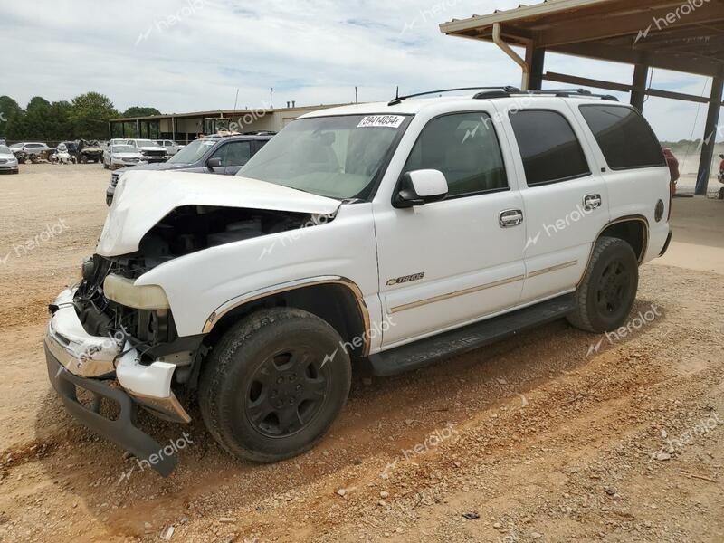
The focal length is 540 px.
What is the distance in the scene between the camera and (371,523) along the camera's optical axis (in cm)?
254

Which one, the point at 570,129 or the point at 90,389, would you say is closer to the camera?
the point at 90,389

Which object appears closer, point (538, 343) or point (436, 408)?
point (436, 408)

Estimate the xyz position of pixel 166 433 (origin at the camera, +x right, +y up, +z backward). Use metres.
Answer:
(-1.16, -0.96, -3.21)

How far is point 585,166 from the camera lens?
431cm

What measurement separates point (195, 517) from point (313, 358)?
0.94m

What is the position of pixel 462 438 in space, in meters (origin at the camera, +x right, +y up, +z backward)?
(0.59, -0.99, -3.23)

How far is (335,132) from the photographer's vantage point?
3.74 meters

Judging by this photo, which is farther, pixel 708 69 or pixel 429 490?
pixel 708 69

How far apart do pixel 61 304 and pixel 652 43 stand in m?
14.2

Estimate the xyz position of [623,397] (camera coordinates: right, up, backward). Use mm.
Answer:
(1791, -863, -3719)

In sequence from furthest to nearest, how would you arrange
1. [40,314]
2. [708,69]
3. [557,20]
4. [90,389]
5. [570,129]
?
[708,69]
[557,20]
[40,314]
[570,129]
[90,389]

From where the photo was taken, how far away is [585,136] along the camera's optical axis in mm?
4332

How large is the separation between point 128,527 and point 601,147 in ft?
13.8

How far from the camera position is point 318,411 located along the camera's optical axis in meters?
3.02

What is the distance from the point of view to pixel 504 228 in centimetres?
365

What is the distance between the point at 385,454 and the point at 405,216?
1.36 meters

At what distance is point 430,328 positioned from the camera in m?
3.47

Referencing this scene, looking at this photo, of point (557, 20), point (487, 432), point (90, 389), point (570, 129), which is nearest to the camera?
point (90, 389)

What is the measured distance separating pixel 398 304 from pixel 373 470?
93 centimetres

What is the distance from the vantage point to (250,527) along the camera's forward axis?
2510 millimetres

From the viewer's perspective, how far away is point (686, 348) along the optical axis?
4.52 meters

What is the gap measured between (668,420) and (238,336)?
2.70m
